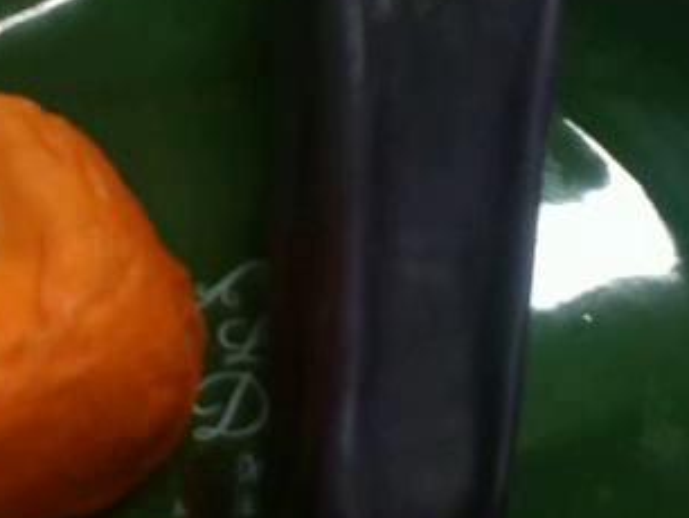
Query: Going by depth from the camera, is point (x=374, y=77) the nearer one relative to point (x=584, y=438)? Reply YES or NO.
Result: YES
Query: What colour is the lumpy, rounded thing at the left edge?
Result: It is bright orange.
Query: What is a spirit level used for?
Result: Checking whether a surface is level
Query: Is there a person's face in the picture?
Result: No, there is no face in view.
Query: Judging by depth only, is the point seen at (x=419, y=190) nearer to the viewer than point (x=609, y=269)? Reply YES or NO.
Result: YES
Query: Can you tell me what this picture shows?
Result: A close-up of a shiny green surface with pale lettering, a lumpy orange object at the left and a long dark bar-like shape running from top to bottom.
